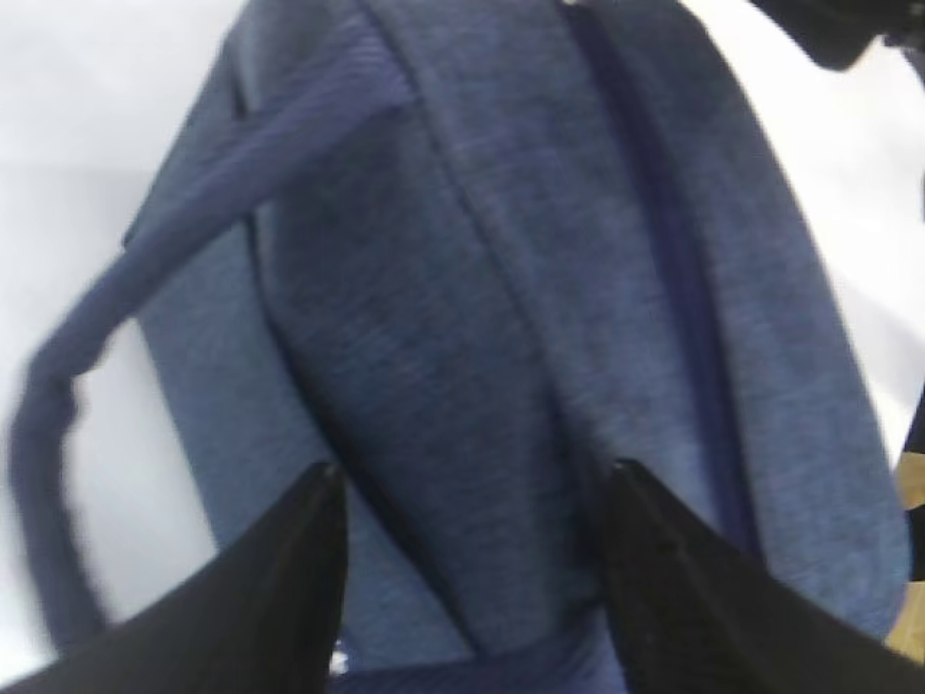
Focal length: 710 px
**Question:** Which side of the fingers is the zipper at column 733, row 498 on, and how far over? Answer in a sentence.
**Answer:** To be in line with the zipper at column 733, row 498, the fingertips should slide 46mm to the right.

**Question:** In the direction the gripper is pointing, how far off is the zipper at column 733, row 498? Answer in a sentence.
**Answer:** In the pointing direction, the distance still to close between the jaws and the zipper at column 733, row 498 is 8mm.

